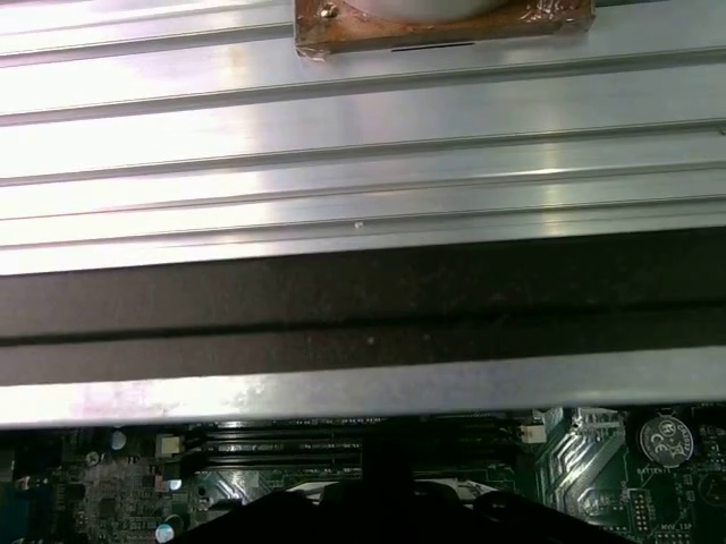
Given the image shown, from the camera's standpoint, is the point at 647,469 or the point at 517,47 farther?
the point at 517,47

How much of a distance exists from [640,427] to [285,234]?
0.185 metres

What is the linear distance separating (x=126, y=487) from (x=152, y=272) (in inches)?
7.47

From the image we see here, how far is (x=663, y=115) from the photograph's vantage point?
22.9cm

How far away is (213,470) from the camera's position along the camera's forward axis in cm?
19.3

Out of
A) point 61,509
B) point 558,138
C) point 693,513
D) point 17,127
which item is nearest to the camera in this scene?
point 693,513

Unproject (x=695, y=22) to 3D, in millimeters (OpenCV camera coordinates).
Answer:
(174, -134, 232)

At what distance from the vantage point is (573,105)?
0.767 ft

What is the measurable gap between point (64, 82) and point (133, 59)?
0.142 ft

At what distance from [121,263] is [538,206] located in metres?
0.224

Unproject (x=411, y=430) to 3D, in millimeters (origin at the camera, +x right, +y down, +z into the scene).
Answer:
(20, 64, 187)

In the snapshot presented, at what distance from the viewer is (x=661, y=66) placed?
0.232 metres

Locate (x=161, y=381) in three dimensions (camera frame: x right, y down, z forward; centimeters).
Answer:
(-2.3, 1.2, 5.2)

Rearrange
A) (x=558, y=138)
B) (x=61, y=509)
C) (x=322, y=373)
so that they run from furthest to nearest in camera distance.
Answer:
(x=558, y=138) > (x=61, y=509) > (x=322, y=373)

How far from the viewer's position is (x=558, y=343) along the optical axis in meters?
0.048

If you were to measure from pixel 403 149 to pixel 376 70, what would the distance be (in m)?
0.047

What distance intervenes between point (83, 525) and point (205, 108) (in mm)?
214

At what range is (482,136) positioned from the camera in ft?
0.768

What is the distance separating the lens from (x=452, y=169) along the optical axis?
0.236m

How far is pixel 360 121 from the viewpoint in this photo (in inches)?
9.54

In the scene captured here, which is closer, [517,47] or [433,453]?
[433,453]

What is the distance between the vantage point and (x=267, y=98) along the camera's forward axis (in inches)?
9.76

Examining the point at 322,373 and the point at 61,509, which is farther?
the point at 61,509
